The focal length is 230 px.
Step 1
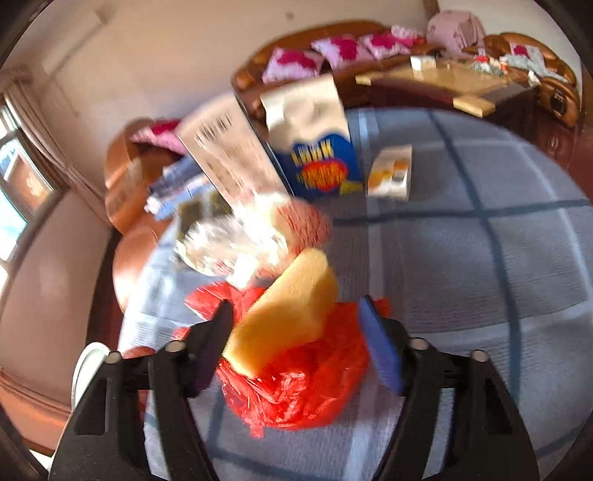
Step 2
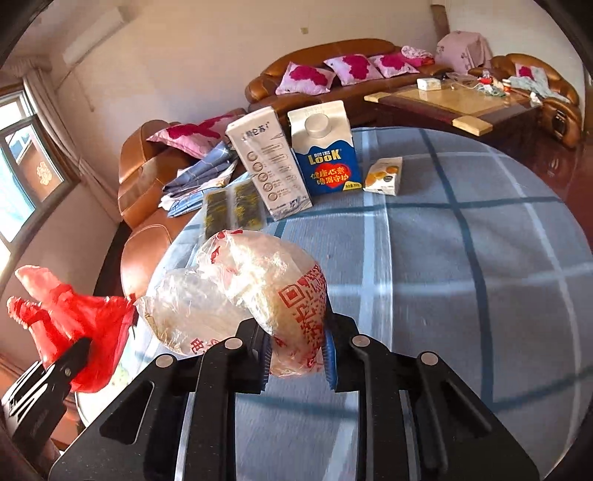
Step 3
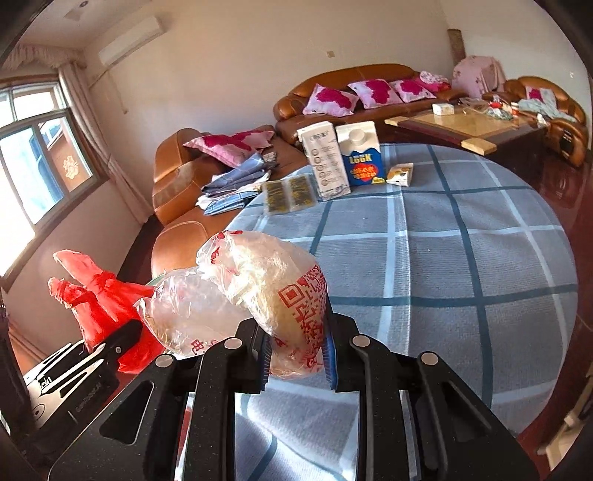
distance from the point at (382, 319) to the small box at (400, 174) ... 257mm
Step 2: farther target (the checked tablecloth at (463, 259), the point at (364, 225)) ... the point at (364, 225)
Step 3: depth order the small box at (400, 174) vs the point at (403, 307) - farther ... the small box at (400, 174)
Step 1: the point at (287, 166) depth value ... 204mm
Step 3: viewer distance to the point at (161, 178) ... 1302mm
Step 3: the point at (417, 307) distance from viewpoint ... 196mm
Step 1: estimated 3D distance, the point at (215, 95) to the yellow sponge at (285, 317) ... 2586mm
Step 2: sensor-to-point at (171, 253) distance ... 311mm
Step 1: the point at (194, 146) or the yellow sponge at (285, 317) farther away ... the point at (194, 146)
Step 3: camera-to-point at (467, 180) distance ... 302mm
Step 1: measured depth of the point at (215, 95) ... 1967mm
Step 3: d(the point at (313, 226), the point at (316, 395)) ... 250mm
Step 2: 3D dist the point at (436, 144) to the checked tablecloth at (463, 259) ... 215mm
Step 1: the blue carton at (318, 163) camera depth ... 200mm
